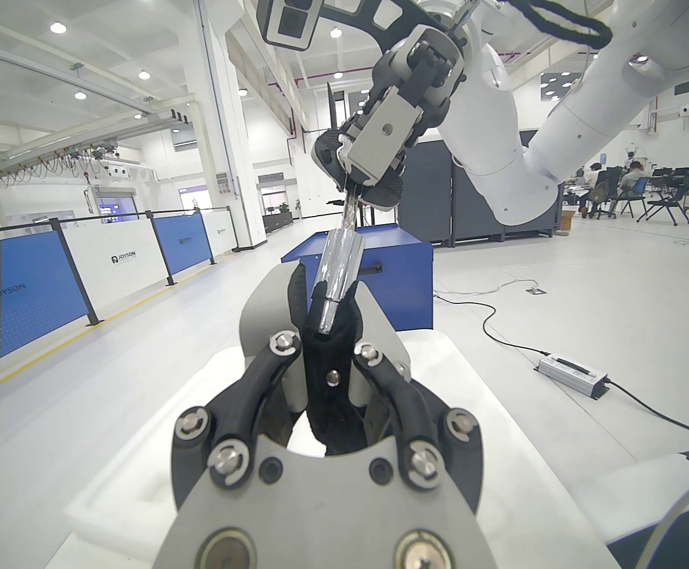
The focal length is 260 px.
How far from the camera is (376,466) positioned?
0.059 meters

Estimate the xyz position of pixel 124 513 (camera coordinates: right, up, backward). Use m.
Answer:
(-0.233, -0.253, -0.264)

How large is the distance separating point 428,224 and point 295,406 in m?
4.434

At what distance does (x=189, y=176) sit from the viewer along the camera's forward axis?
6.464m

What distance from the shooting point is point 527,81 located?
580.0 cm

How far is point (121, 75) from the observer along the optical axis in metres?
4.404

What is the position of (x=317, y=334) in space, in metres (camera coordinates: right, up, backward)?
(-0.005, -0.019, -0.110)

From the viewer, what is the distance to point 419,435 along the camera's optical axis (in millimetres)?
64

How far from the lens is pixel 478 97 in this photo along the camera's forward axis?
26.1 cm

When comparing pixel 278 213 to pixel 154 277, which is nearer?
pixel 154 277

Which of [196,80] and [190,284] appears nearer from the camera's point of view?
[190,284]

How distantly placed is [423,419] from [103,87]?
21.664ft

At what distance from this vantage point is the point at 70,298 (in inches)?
101.32

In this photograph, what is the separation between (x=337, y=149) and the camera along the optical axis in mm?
140

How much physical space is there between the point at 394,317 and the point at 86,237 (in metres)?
3.713

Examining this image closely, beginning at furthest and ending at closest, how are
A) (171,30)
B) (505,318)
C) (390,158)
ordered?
1. (171,30)
2. (505,318)
3. (390,158)

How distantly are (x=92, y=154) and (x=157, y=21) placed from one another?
3.638 metres

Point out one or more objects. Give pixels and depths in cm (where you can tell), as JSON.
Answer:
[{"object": "black cable", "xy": [570, 25]}, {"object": "lock cylinder", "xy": [339, 263], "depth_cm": 12.7}, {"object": "key", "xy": [350, 213], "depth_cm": 14.1}]
